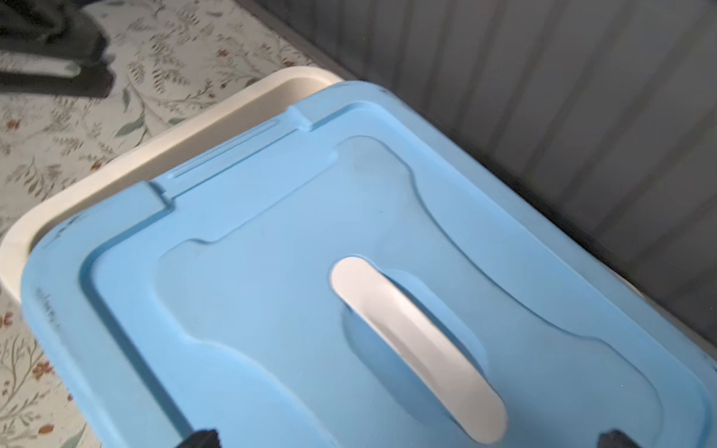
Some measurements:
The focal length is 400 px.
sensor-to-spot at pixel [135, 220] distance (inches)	8.7
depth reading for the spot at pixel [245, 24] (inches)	25.0
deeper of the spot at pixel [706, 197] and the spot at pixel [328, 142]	spot at pixel [706, 197]
